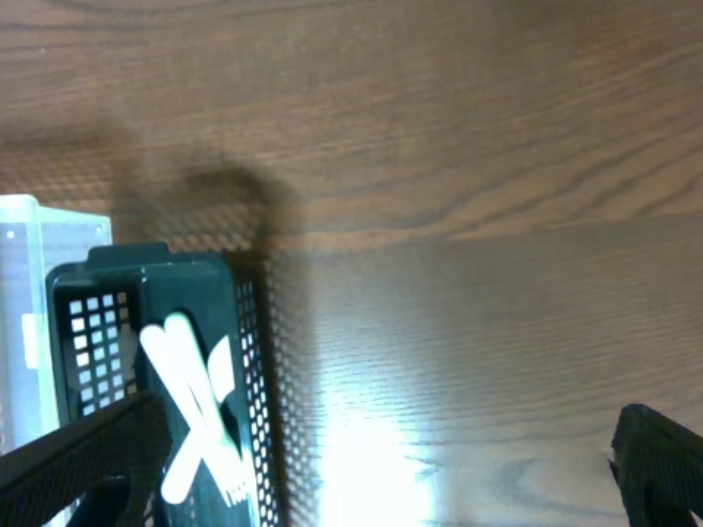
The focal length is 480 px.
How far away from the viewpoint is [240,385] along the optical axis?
329 mm

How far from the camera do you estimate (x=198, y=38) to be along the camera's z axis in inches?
15.35

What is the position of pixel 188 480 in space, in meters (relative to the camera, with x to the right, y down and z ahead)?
(-0.134, 0.179, 0.402)

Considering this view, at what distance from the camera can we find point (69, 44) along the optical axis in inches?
16.03

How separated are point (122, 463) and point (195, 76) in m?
0.37

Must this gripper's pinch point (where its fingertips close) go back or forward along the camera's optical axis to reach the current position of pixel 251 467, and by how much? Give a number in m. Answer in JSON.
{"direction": "forward", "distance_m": 0.239}

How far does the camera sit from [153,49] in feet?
1.30

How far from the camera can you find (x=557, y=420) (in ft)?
1.19

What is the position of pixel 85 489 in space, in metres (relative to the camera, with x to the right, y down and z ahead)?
(-0.041, 0.035, 0.076)

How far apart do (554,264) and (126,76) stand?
37.6cm

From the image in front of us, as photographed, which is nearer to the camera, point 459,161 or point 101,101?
point 459,161

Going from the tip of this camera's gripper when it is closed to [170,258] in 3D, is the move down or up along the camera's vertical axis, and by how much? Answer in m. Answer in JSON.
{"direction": "up", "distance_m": 0.038}

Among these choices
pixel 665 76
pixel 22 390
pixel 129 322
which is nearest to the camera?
pixel 665 76

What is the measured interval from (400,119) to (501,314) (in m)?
0.17

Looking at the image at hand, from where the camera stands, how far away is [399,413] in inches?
15.09

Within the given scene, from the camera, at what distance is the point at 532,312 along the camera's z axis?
0.36m

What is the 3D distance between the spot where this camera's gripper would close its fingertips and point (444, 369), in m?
0.29

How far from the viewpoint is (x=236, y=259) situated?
396 mm

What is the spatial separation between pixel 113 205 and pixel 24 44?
154 mm

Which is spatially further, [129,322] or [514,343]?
[129,322]

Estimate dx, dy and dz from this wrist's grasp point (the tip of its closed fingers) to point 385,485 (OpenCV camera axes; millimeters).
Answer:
(22, 148, 294)

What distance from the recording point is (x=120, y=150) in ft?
1.33

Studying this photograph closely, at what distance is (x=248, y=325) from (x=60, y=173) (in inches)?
8.50

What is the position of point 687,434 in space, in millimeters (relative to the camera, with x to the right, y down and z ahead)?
(55, 28, 74)

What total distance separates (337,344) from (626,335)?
22.6 cm

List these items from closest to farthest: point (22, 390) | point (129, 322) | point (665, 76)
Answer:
1. point (665, 76)
2. point (129, 322)
3. point (22, 390)
